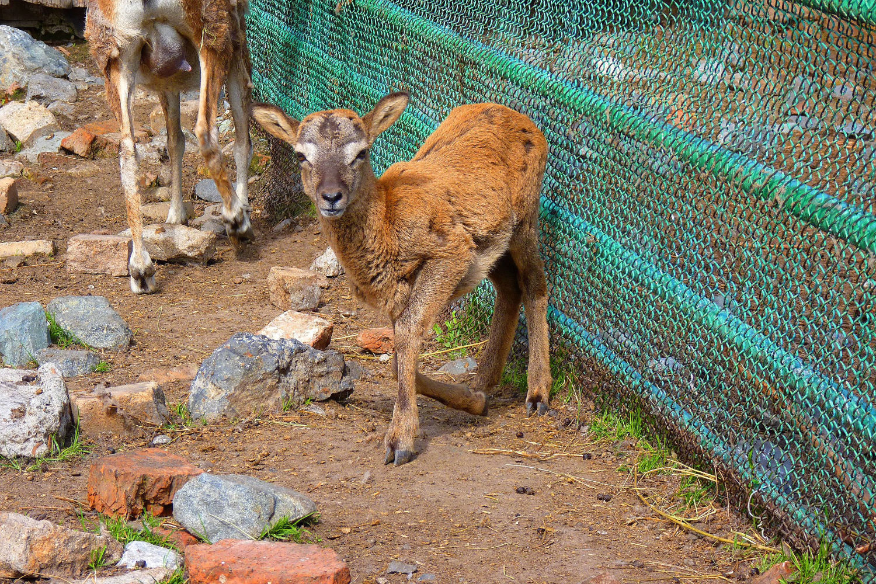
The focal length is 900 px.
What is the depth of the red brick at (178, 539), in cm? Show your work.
Edge pixels: (151, 530), (199, 542)
Real size ~ 19.4 cm
Size in pixels = sqrt((199 - 151)**2 + (542 - 530)**2) = 49 px
Depth = focal length * real size / size in pixels = 900 * 19.4 / 49 = 356.3 cm
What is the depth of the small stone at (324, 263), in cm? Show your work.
Edge pixels: (326, 248), (342, 273)
Real size ~ 24.2 cm
Size in pixels = sqrt((342 - 326)**2 + (273 - 248)**2) = 30 px
Depth = focal length * real size / size in pixels = 900 * 24.2 / 30 = 726.0 cm
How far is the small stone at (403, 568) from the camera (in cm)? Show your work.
Edge pixels: (387, 567), (417, 568)
Real size ~ 11.3 cm
Size in pixels = sqrt((417 - 387)**2 + (568 - 567)**2) = 30 px
Depth = focal length * real size / size in pixels = 900 * 11.3 / 30 = 339.0 cm
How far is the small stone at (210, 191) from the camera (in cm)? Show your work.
Edge pixels: (195, 193), (219, 193)
Real size ~ 25.3 cm
Size in pixels = 219 - 195 = 24 px
Depth = focal length * real size / size in pixels = 900 * 25.3 / 24 = 948.8 cm
